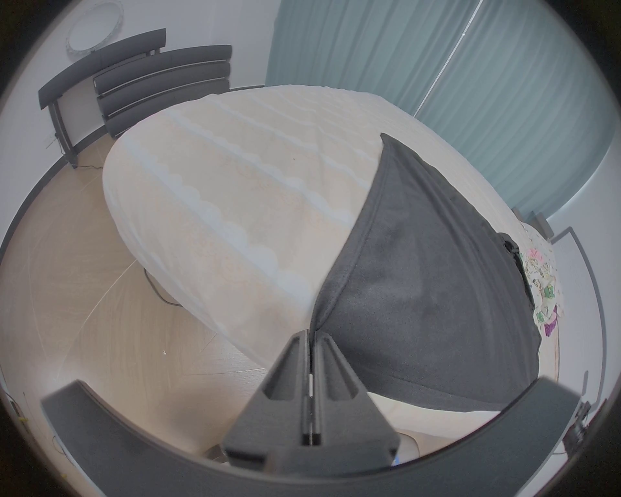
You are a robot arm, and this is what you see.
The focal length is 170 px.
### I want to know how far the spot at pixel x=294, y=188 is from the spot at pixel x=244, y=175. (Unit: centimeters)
They're about 4.9 cm apart.

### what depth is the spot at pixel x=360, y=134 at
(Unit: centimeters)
I'd estimate 27.6 cm.

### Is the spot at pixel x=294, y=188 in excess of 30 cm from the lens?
no

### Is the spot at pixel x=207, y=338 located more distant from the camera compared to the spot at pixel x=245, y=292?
yes

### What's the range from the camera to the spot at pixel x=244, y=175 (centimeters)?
The camera is 14.4 cm from the spot at pixel x=244, y=175.

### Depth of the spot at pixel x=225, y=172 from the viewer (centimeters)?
That's 14.0 cm.

